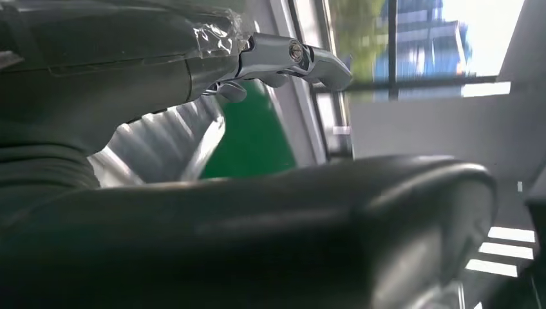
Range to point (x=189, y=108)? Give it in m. 0.5
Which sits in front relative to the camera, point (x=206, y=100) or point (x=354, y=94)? point (x=206, y=100)
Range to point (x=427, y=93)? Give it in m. 2.7
